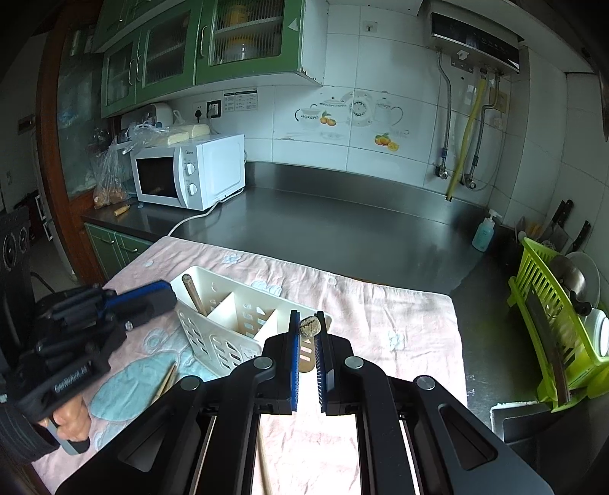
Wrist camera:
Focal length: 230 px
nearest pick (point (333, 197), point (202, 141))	point (202, 141)
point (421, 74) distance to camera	59 cm
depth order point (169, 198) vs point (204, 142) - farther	point (169, 198)
